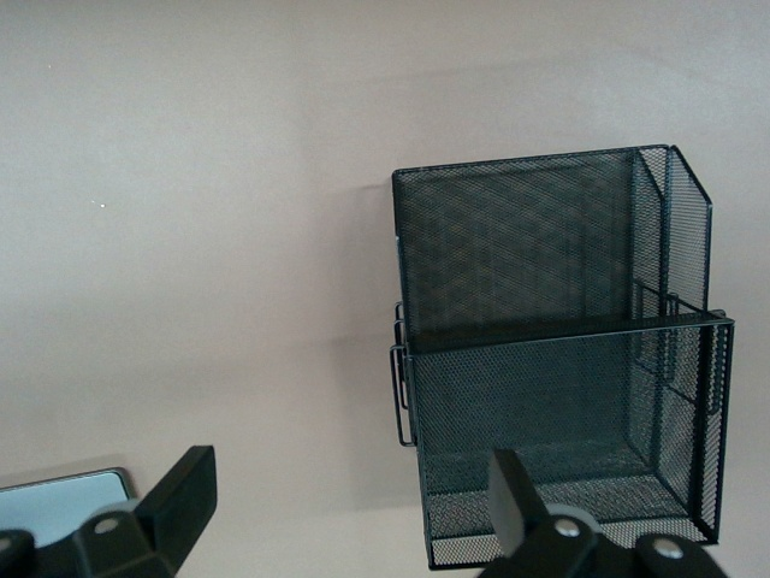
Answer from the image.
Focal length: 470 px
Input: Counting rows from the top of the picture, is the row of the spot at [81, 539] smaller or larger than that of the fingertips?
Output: Larger
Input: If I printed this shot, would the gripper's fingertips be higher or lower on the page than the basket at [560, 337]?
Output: Lower
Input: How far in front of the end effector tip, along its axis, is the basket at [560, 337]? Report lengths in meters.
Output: Roughly 0.176 m
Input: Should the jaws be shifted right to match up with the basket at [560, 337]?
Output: Yes
